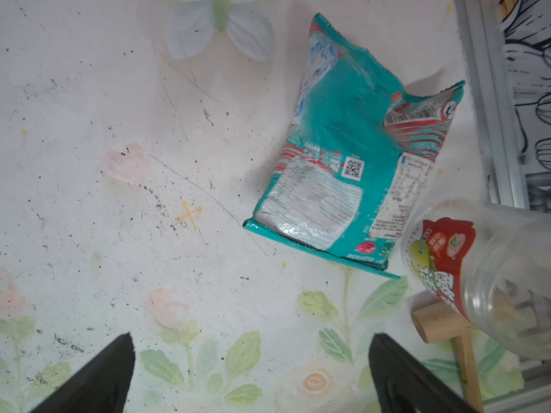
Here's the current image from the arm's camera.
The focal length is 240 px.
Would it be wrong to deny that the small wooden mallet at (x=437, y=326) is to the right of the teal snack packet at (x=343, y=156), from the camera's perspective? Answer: yes
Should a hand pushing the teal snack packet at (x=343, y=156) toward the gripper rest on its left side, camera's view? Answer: no
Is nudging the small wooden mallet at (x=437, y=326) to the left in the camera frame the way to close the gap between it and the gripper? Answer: yes
